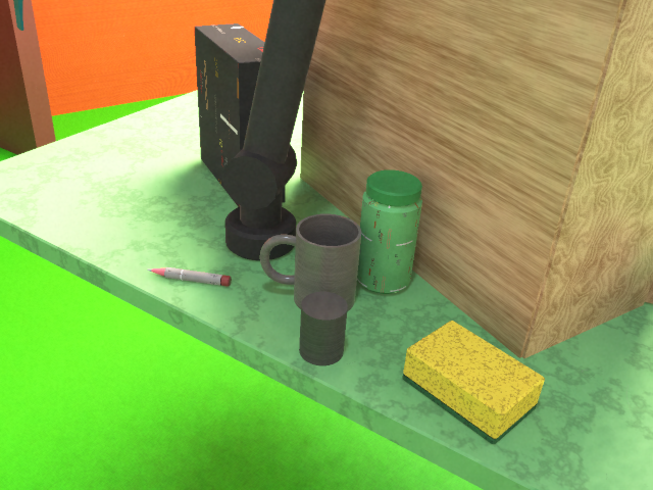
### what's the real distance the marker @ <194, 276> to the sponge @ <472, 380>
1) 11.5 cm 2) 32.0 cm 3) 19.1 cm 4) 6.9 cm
2)

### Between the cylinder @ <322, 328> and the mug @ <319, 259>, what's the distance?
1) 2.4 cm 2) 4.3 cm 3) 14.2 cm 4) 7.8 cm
4)

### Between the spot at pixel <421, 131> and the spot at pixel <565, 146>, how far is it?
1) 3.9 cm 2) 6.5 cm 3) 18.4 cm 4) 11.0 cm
3)

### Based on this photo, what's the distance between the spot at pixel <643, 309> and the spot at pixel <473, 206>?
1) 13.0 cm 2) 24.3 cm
2)

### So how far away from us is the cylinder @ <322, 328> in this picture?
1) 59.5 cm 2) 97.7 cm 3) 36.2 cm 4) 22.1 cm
1)

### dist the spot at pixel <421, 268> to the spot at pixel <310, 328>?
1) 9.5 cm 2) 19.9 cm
2)

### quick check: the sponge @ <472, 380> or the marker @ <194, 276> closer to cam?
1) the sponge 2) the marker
1)

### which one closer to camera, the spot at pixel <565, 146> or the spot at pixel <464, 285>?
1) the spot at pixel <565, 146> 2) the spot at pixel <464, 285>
1)

